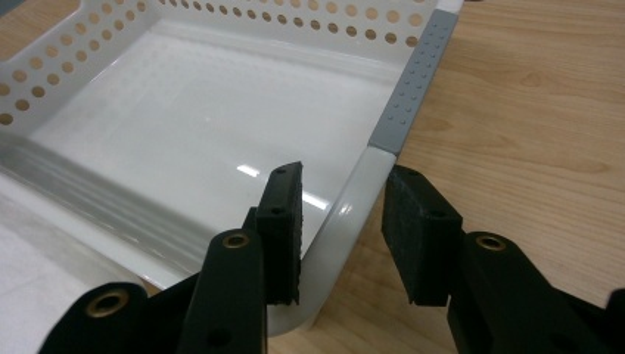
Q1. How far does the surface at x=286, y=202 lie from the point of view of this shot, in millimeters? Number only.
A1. 79

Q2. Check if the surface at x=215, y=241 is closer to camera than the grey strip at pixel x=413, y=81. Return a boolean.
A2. True

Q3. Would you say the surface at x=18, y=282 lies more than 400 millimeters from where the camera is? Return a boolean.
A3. False

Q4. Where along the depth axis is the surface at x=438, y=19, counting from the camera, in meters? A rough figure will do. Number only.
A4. 0.16

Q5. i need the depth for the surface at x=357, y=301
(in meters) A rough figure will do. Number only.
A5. 0.16

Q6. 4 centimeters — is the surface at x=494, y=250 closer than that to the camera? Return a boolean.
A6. False

